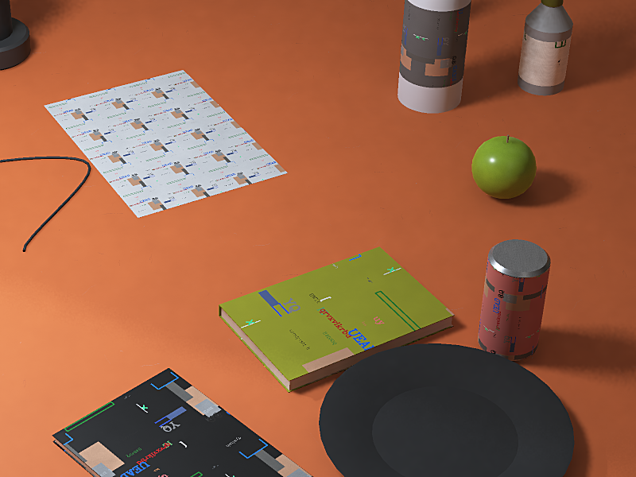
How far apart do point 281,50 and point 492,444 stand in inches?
33.19

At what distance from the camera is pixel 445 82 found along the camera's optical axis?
6.616 ft

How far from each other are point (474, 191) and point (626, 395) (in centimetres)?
39.8

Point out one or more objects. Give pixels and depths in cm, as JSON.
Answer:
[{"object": "plate", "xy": [444, 416], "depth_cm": 154.7}, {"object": "book", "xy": [334, 317], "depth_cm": 165.1}]

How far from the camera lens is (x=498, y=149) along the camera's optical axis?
1840mm

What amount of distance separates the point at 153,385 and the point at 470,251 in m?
0.441

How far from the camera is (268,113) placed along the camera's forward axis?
2028 millimetres

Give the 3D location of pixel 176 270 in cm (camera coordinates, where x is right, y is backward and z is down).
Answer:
(-16.5, -173.8, 3.7)

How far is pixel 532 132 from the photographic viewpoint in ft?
6.598

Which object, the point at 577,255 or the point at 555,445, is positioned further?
the point at 577,255

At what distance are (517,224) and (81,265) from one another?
1.740ft

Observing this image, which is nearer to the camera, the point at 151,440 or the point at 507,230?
the point at 151,440

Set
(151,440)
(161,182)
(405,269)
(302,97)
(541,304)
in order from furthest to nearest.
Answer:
(302,97)
(161,182)
(405,269)
(541,304)
(151,440)

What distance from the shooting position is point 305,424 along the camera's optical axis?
1.537 meters

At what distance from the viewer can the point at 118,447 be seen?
1486 millimetres

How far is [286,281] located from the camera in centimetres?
170.2

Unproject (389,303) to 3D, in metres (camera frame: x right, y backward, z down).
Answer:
(0.080, -1.675, 0.073)

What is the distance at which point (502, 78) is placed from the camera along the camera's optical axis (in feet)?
6.975
